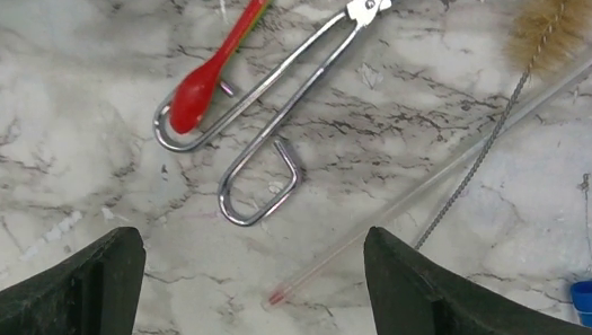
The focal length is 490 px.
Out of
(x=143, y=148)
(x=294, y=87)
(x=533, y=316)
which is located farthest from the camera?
(x=143, y=148)

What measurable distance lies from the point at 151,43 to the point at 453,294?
200 mm

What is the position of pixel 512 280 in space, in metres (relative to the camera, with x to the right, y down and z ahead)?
(0.096, 0.050, 0.220)

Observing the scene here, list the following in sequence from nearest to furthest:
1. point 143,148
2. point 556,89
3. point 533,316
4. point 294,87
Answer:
1. point 533,316
2. point 556,89
3. point 294,87
4. point 143,148

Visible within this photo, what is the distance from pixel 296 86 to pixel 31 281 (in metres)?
0.154

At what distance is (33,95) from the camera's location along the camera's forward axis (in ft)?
0.869

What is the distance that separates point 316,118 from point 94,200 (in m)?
0.135

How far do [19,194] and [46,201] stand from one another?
2.0 cm

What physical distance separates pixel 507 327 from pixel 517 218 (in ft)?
0.506

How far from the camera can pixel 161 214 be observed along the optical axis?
25.9cm

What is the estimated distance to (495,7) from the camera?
0.202 meters

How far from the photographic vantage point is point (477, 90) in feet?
0.687

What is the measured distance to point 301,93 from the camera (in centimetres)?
22.2

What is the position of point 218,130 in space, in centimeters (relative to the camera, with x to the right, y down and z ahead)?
(-3.8, -1.8, 23.9)

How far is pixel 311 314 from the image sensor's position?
24.8 centimetres

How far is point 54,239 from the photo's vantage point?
0.920ft

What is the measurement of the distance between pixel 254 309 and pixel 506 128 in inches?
5.92

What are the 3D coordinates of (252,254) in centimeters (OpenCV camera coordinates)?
(-2.3, 4.5, 25.0)

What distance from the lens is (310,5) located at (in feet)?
0.720

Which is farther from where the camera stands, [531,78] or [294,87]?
[294,87]

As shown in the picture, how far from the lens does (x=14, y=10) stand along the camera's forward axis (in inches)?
10.14

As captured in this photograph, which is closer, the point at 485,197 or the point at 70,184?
the point at 485,197

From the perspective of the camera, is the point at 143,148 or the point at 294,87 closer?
the point at 294,87
